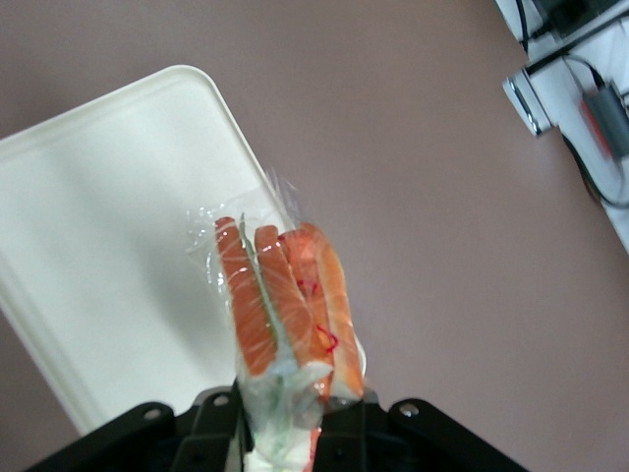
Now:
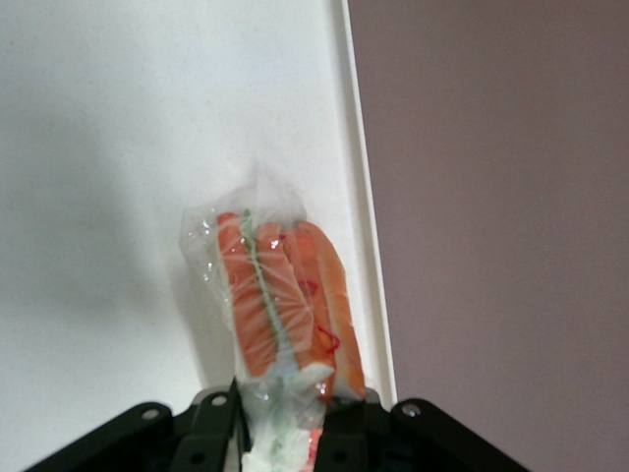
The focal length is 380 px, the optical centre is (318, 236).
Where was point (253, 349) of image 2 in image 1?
moved
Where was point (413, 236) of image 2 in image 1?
[307, 191]
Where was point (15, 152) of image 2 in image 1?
[95, 219]
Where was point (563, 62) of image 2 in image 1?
[375, 49]
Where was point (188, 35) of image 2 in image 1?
[147, 137]
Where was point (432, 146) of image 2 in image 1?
[300, 136]
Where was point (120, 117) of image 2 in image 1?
[131, 187]
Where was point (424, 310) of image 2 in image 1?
[331, 231]
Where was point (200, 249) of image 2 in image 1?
[188, 235]
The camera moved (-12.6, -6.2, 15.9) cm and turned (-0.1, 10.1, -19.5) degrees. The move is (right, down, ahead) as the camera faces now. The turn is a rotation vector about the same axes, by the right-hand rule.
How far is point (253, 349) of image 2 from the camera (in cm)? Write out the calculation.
In image 1: it moved, so can't triangulate
Depth ~ 12.7 cm
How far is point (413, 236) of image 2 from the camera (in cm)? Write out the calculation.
In image 1: (307, 191)
Lens distortion: small
With the camera's turn undone = (307, 191) rotated by (0.1, -10.1, 19.5) degrees = (256, 177)
Parallax in x = 256 - 413 = -157 px
Pixels from centre = 256 - 318 = -62 px
Depth = (focal length * move right - pixels from centre * move ahead) / parallax = (380 * (-12.6) - (-62) * 15.9) / (-157) = (-4788 - (-985.8)) / (-157) = -3802.2 / (-157) = 24.2 cm
